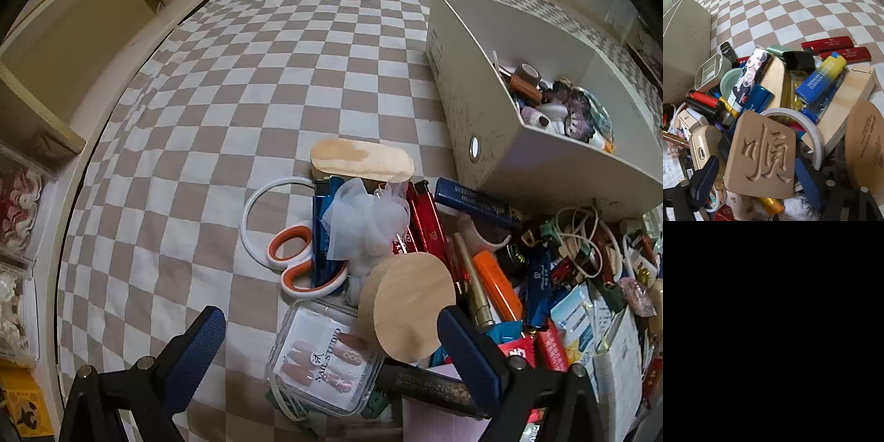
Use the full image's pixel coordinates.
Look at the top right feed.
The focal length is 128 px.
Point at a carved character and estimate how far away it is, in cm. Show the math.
Position in the image: (762, 155)
Edges: (762, 126), (768, 178)
Span in pixels = √((768 - 762)² + (178 - 126)²) = 52 px
True span ≈ 4.7 cm
Depth = focal length · true span / span in pixels = 128 · 4.7 / 52 = 11.6 cm
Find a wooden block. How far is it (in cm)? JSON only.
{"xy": [849, 102], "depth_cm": 10.3}
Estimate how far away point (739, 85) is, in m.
0.143
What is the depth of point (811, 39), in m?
0.146
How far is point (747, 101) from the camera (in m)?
0.148
